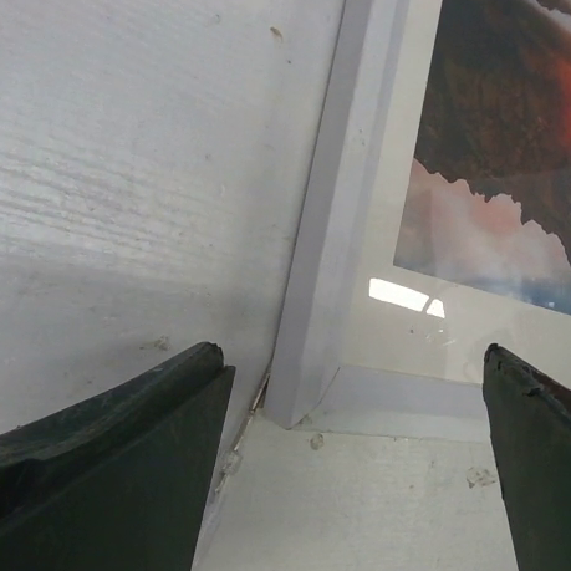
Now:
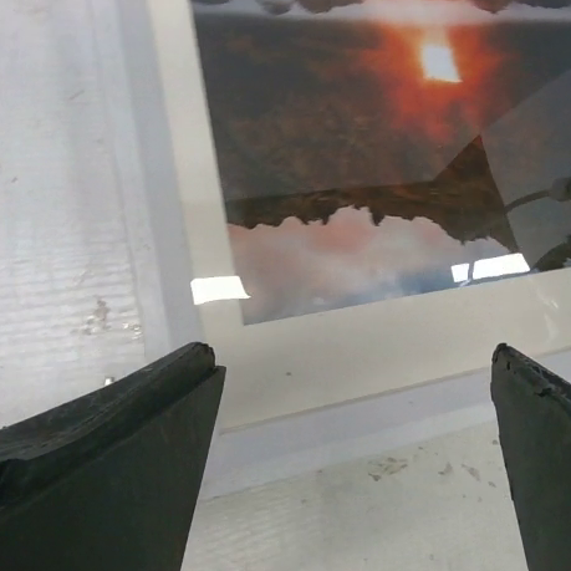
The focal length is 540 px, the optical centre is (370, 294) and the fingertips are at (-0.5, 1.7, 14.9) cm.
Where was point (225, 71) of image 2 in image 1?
[461, 12]
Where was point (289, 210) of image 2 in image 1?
[463, 173]
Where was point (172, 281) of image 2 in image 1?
[365, 187]
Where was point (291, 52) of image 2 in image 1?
[513, 29]
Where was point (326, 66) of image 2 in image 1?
[532, 57]
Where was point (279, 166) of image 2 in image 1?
[470, 126]
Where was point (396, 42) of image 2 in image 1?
out of view
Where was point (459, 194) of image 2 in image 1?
out of view
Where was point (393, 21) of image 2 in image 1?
out of view
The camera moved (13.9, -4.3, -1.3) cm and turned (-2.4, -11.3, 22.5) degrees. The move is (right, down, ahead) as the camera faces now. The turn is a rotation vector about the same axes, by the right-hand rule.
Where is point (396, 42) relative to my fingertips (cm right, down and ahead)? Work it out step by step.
In image 1: out of view, so can't triangulate
Depth ≈ 30.0 cm
Right of the camera = (x - centre x) · depth / focal length = (396 - 370) · 30.0 / 540 = 1.4 cm
Down from the camera = (y - centre y) · depth / focal length = (42 - 294) · 30.0 / 540 = -14.0 cm
From the fingertips = (right, down, depth) - fingertips = (1.4, -14.0, 30.0) - (-0.5, 1.7, 14.9) = (1.9, -15.7, 15.1) cm
Would the fingertips close on that exact spot? no
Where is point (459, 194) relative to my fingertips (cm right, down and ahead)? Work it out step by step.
In image 1: out of view, so can't triangulate
Depth ≈ 30.4 cm
Right of the camera = (x - centre x) · depth / focal length = (459 - 370) · 30.4 / 540 = 5.0 cm
Down from the camera = (y - centre y) · depth / focal length = (194 - 294) · 30.4 / 540 = -5.6 cm
From the fingertips = (right, down, depth) - fingertips = (5.0, -5.6, 30.4) - (-0.5, 1.7, 14.9) = (5.5, -7.3, 15.5) cm
Would the fingertips close on that exact spot? no
